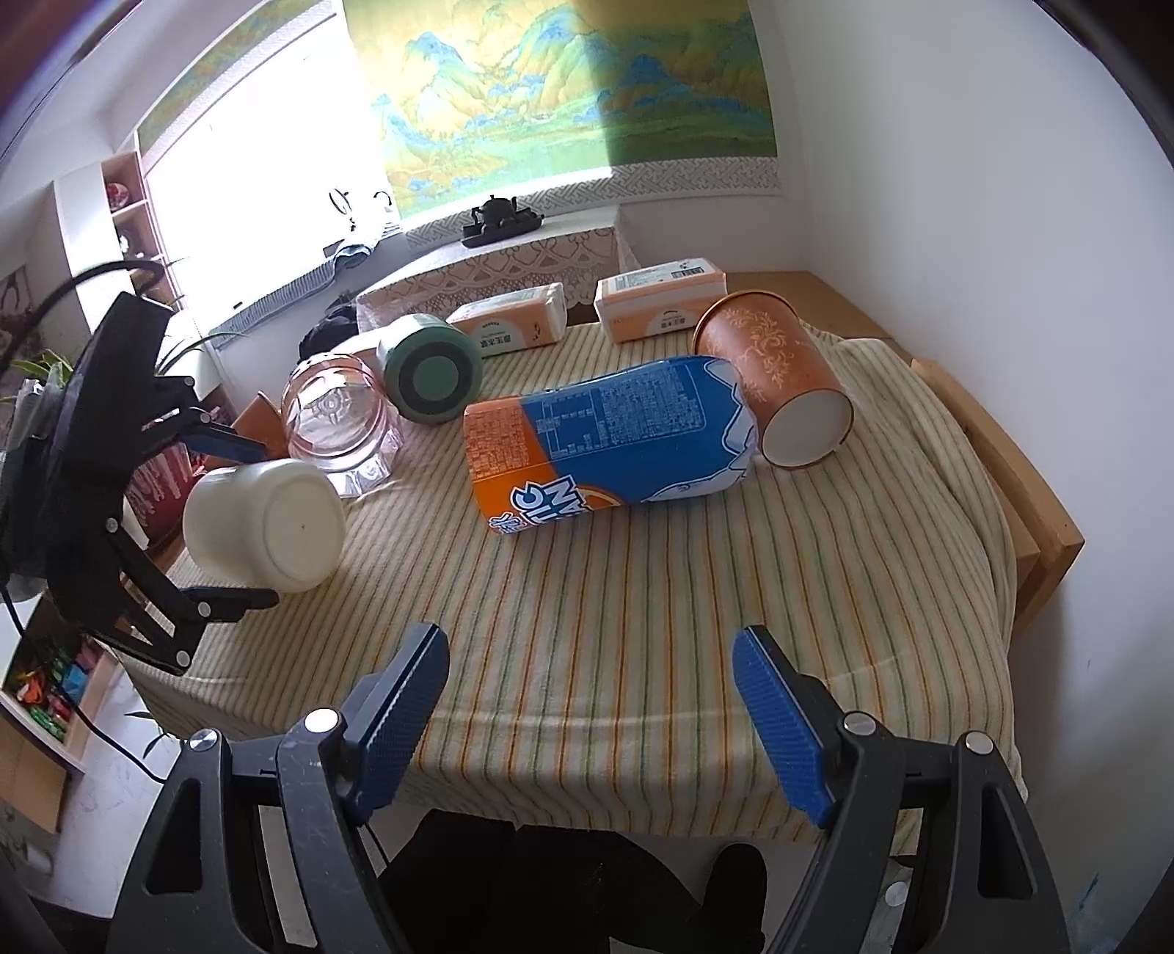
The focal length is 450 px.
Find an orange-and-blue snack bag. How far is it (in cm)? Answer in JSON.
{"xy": [610, 445], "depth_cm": 18.5}
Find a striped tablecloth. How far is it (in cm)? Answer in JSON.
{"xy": [661, 588], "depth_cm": 18.7}
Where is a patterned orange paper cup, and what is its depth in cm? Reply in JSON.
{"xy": [778, 386], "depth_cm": 19.1}
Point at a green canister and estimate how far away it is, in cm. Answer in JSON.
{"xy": [430, 379], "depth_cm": 30.9}
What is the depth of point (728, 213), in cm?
139.2
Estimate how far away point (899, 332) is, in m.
0.959
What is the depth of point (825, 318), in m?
1.117
